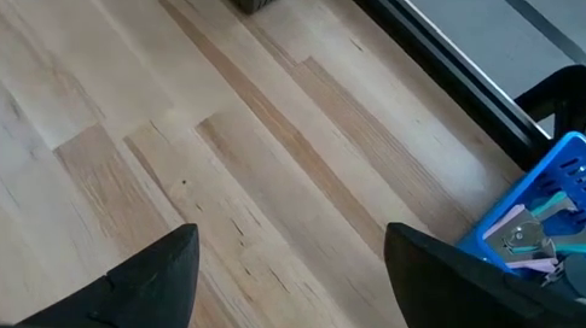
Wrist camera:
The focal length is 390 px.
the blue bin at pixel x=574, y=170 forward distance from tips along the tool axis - 15.3 cm
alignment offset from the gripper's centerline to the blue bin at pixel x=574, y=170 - right by 20.4 cm, then down by 3.7 cm
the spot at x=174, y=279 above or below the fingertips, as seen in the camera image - below
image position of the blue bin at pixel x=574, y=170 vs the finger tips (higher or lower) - higher
